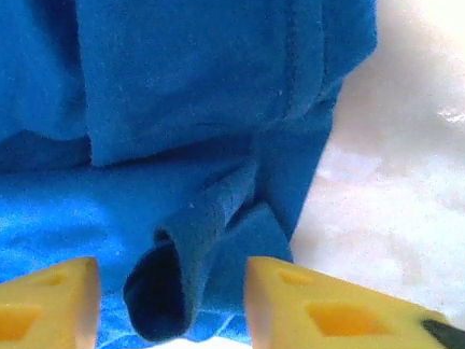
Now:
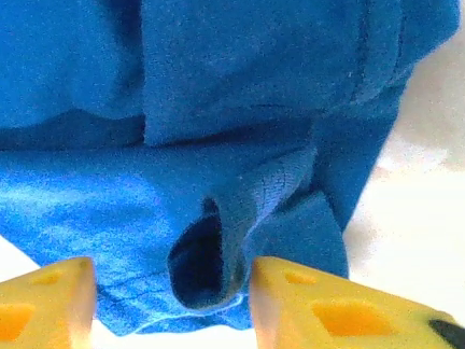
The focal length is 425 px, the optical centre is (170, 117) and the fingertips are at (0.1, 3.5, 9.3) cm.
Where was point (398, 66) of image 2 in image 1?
[325, 82]
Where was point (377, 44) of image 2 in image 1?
[303, 63]
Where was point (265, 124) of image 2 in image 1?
[207, 141]
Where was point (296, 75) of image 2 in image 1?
[230, 95]
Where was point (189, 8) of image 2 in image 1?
[125, 32]
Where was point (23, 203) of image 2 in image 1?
out of view
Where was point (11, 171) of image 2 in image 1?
out of view
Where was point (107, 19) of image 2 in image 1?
[47, 43]
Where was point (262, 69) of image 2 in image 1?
[198, 89]
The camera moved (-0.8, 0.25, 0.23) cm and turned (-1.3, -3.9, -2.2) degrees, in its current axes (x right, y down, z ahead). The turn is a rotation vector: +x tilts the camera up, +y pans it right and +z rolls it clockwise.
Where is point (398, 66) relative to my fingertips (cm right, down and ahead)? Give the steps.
Same point in image 1: (325, 82)
Lens distortion: small
With the camera's turn undone = (325, 82) rotated by (1.3, 3.9, 2.2) degrees = (360, 78)
Shift in x = 360 - 398 = -38 px
Pixels from centre = 360 - 170 = 190 px
Depth = (focal length · move right - pixels from centre · move ahead) / shift = (425 · (-0.8) - 190 · 0.23) / (-38) = (-340 - 43.7) / (-38) = -383.7 / (-38) = 10.1 cm
Right of the camera = (x - centre x) · depth / focal length = (398 - 170) · 10.1 / 425 = 5.4 cm
Down from the camera = (y - centre y) · depth / focal length = (66 - 117) · 10.1 / 425 = -1.2 cm
Offset = (right, down, depth) - fingertips = (5.4, -1.2, 10.1) - (0.1, 3.5, 9.3) = (5.3, -4.7, 0.8) cm
Between the fingers? no
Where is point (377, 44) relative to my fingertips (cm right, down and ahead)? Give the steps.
Same point in image 1: (303, 63)
Lens distortion: small
With the camera's turn undone = (303, 63) rotated by (1.3, 3.9, 2.2) degrees = (338, 58)
Shift in x = 338 - 377 = -39 px
Pixels from centre = 338 - 170 = 168 px
Depth = (focal length · move right - pixels from centre · move ahead) / shift = (425 · (-0.8) - 168 · 0.23) / (-39) = (-340 - 38.64) / (-39) = -378.64 / (-39) = 9.7 cm
Right of the camera = (x - centre x) · depth / focal length = (377 - 170) · 9.7 / 425 = 4.7 cm
Down from the camera = (y - centre y) · depth / focal length = (44 - 117) · 9.7 / 425 = -1.7 cm
Offset = (right, down, depth) - fingertips = (4.7, -1.7, 9.7) - (0.1, 3.5, 9.3) = (4.6, -5.2, 0.4) cm
Between the fingers? no
